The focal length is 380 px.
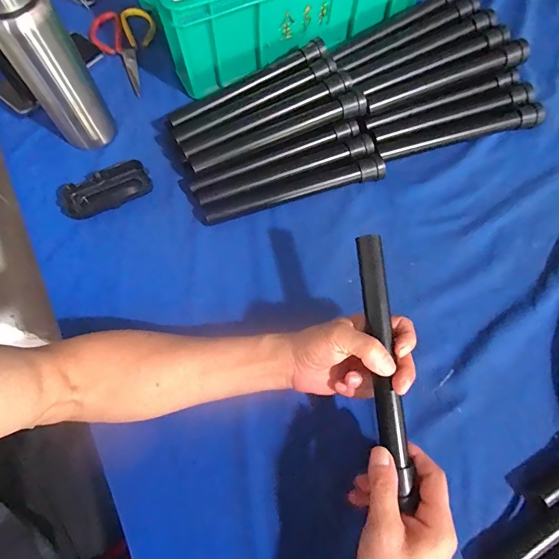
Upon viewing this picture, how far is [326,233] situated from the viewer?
1.633ft

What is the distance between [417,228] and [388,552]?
360mm

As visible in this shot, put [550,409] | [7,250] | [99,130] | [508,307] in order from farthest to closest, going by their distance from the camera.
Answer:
[7,250] → [99,130] → [508,307] → [550,409]

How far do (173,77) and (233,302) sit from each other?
364 millimetres

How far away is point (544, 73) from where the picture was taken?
582 millimetres

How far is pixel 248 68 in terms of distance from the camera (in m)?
0.566

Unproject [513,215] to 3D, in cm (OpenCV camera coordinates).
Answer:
(31.3, -8.6, 50.8)

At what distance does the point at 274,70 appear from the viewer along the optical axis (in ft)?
1.755

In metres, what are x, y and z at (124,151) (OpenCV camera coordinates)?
(-0.218, -0.180, 0.533)

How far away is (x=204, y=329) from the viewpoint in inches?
18.06

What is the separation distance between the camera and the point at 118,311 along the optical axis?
1.530 ft

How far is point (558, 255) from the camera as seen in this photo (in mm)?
481

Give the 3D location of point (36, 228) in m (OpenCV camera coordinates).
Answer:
(-0.308, -0.065, 0.480)

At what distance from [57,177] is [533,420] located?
2.148ft

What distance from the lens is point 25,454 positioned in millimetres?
481

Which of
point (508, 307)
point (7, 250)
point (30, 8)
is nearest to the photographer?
point (30, 8)

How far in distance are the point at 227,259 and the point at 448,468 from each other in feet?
1.121

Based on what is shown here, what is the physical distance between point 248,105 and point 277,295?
0.263 metres

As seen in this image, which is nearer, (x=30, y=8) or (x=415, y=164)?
(x=30, y=8)

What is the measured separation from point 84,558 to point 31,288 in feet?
2.472

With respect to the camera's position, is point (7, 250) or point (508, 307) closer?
point (508, 307)

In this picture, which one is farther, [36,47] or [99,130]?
[99,130]

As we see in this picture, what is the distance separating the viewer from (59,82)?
1.434 feet
